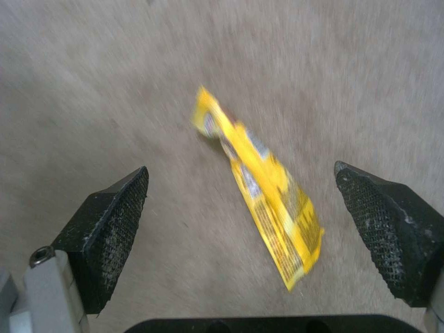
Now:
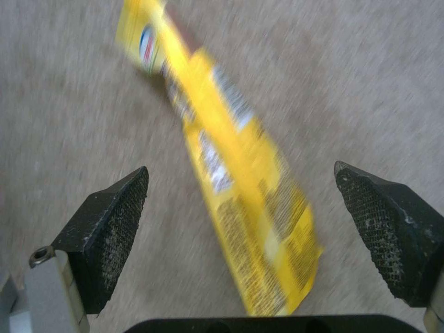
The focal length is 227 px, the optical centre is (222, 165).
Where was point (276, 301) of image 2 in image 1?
[294, 258]
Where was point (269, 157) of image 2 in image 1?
[281, 172]
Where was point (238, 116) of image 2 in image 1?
[261, 153]
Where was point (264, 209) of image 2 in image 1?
[281, 203]
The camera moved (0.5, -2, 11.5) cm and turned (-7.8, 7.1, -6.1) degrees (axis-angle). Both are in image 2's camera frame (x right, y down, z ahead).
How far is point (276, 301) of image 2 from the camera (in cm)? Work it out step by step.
Match in image 1: (294, 258)
Lens distortion: small, but non-square pixels can throw off triangulation
Depth by eye ≈ 15.1 cm
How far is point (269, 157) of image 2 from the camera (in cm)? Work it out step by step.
Match in image 1: (281, 172)
Lens distortion: small
Without the rotation = (281, 172) rotated by (7.8, -7.1, 6.1) degrees = (252, 146)
Shift in x = 252 − 269 = -17 px
Pixels from centre = 252 − 222 = 30 px
Depth = (focal length × move right − pixels from centre × move ahead) / shift = (227 × 0.5 − 30 × 11.5) / (-17) = (113.5 − 345) / (-17) = -231.5 / (-17) = 13.6 cm
